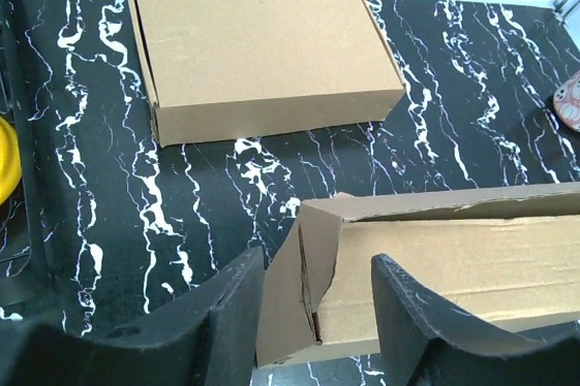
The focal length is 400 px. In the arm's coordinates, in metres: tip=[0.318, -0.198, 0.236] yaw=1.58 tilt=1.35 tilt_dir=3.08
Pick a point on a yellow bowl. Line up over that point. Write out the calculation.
Yellow bowl: at (5, 140)
Where the gripper would land: (246, 346)
Error right in the picture ≈ -0.207 m
Error up in the picture ≈ 0.138 m
Picture right, in the arm's axes = (cos(yaw), sin(yaw)) = (cos(1.58), sin(1.58)) = (-0.009, 1.000)
Picture up, in the arm's axes = (-sin(yaw), cos(yaw)) = (-1.000, -0.009)
Move = error right * picture right + error up * picture up = -0.207 * (-0.009, 1.000) + 0.138 * (-1.000, -0.009) = (-0.136, -0.208) m
Goal = tip + move = (0.318, -0.198) + (-0.136, -0.208) = (0.182, -0.406) m
Length of the move = sqrt((-0.136)^2 + (-0.208)^2) = 0.249 m
Already lined up (within 0.02 m)? 0.249 >= 0.02, so no
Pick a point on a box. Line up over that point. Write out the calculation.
Box: at (251, 51)
Where the gripper would land: (246, 346)
Error right in the picture ≈ -0.029 m
Error up in the picture ≈ 0.268 m
Picture right, in the arm's axes = (cos(yaw), sin(yaw)) = (cos(1.58), sin(1.58)) = (-0.009, 1.000)
Picture up, in the arm's axes = (-sin(yaw), cos(yaw)) = (-1.000, -0.009)
Move = error right * picture right + error up * picture up = -0.029 * (-0.009, 1.000) + 0.268 * (-1.000, -0.009) = (-0.268, -0.031) m
Goal = tip + move = (0.318, -0.198) + (-0.268, -0.031) = (0.050, -0.229) m
Length of the move = sqrt((-0.268)^2 + (-0.031)^2) = 0.270 m
Already lined up (within 0.02 m)? 0.270 >= 0.02, so no
